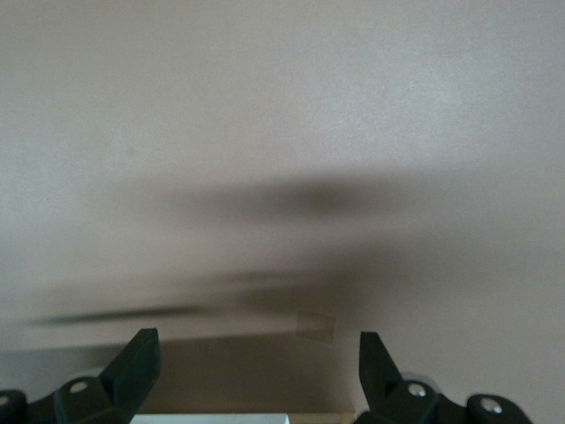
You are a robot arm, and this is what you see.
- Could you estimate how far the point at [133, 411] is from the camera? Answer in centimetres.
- 12.3 centimetres, roughly.
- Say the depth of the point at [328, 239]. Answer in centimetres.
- I'd estimate 25.0 centimetres.
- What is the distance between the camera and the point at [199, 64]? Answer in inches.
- 9.7 inches.
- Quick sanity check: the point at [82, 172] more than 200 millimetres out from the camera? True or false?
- True.
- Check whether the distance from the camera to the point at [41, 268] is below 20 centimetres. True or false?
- False.
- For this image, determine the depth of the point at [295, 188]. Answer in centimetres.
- The point at [295, 188] sits about 24.9 centimetres away.
